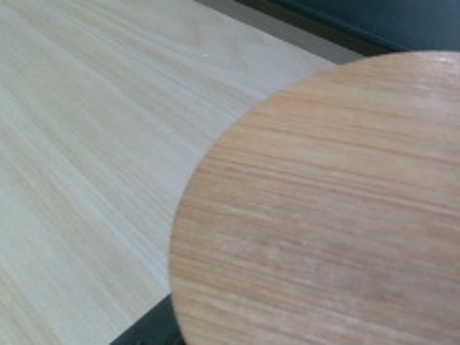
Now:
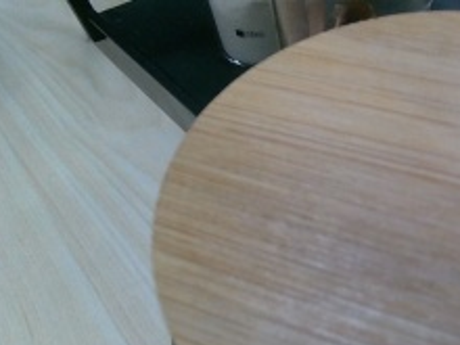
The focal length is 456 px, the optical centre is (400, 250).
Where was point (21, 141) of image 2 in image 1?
out of view
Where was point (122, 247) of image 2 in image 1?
[83, 29]
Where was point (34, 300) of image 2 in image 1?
[19, 58]
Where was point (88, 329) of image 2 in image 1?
[63, 66]
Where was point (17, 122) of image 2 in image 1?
out of view
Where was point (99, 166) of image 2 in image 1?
out of view
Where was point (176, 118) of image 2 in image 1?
out of view
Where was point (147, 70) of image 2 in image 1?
out of view
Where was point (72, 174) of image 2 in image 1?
out of view
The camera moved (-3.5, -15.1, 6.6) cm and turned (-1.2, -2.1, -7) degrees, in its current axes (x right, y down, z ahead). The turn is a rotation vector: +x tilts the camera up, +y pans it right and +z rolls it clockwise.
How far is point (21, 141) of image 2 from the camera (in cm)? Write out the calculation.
In image 1: out of view, so can't triangulate
Estimated depth ~ 23.1 cm
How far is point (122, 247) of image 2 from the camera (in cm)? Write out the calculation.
In image 1: (83, 29)
Lens distortion: small
Without the rotation = (83, 29) rotated by (1.2, 2.1, 7) degrees = (133, -13)
Parallax in y = -13 - 247 = -260 px
Pixels from centre = -13 - 250 = -263 px
Depth = (focal length * move down - pixels from centre * move ahead) / parallax = (456 * (-15.1) - (-263) * 6.6) / (-260) = (-6885.6 - (-1735.8)) / (-260) = -5149.8 / (-260) = 19.8 cm
